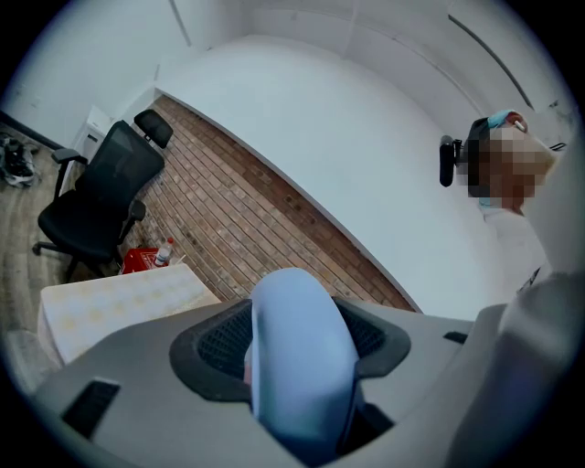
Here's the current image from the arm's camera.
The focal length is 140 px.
Depth of point [305, 224] from the viewer?
=> roughly 89.7cm
What distance separates point [187, 215] from the camera?
=> roughly 86.4cm
How far do you reckon point [187, 215] is from point [298, 248]?
=> roughly 83.4cm
